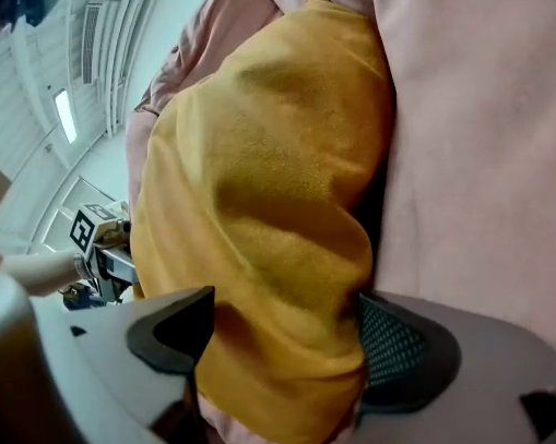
What is the distance between the camera and the spot at (152, 81) (millimetres)? Approx. 257 millimetres
depth of the spot at (142, 158)
I need it in millimetres. Approx. 301 millimetres
whats closer to the camera the spot at (135, 145) or the spot at (176, 87) The spot at (176, 87)
Please compute the straight-line distance between the spot at (152, 81) and the spot at (176, 87). I need it in millimetres. Approx. 120 millimetres
In the actual world, the spot at (135, 145) is how far from the spot at (142, 158) (millimetres)? Approx. 56 millimetres
